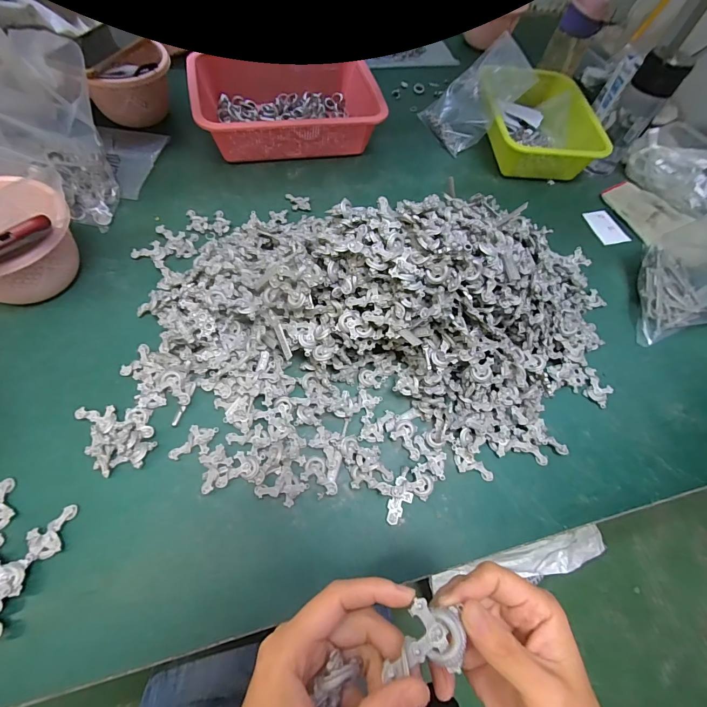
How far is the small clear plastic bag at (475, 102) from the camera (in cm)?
68.6
